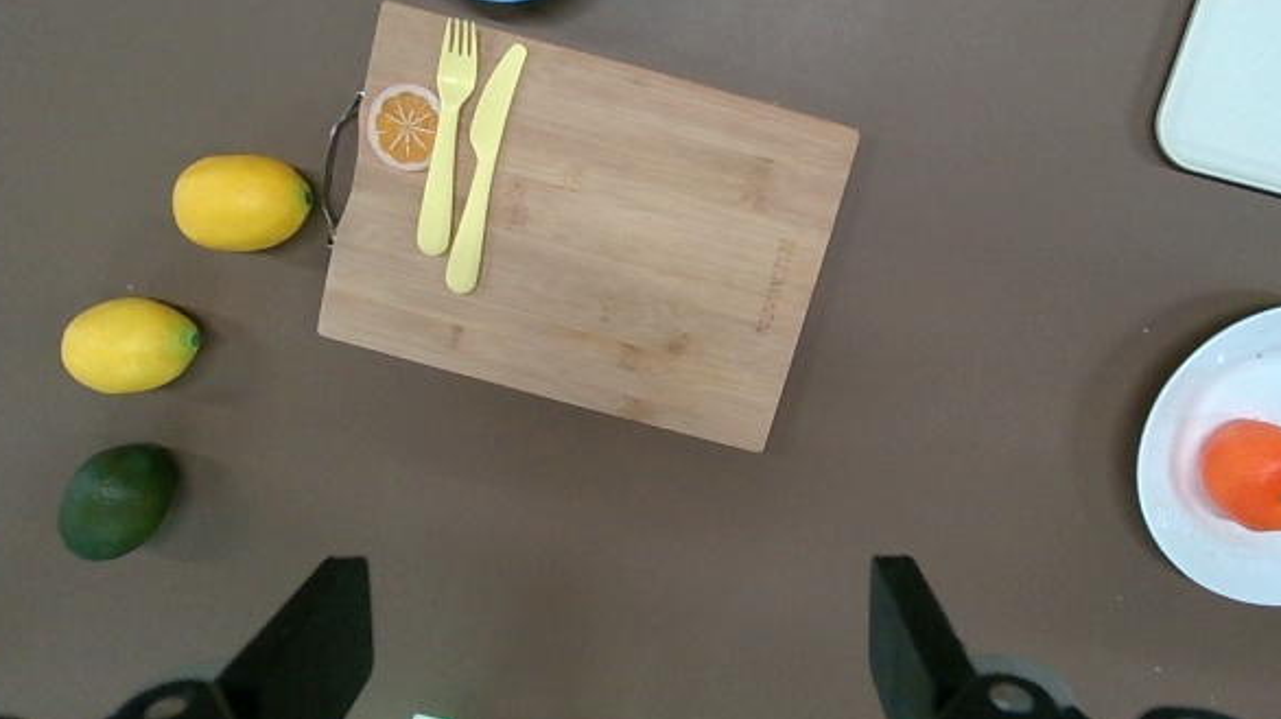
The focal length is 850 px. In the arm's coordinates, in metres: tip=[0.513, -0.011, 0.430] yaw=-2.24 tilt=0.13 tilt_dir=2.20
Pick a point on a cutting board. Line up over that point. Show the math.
Cutting board: at (661, 210)
Going straight down, the gripper lands at: (682, 214)
Offset right in the picture: about -0.015 m
Offset up in the picture: about 0.002 m
Picture right, in the arm's axes = (cos(yaw), sin(yaw)) = (cos(-2.24), sin(-2.24)) = (-0.620, -0.784)
Picture up, in the arm's axes = (-sin(yaw), cos(yaw)) = (0.784, -0.620)
Move = offset right * picture right + offset up * picture up = -0.015 * (-0.620, -0.784) + 0.002 * (0.784, -0.620) = (0.011, 0.011) m
New position = tip + move = (0.513, -0.011) + (0.011, 0.011) = (0.524, 0.000) m
Distance to move = sqrt(0.011^2 + 0.011^2) = 0.016 m
Lined up before the move (within 0.02 m)? 0.016 < 0.02, so yes
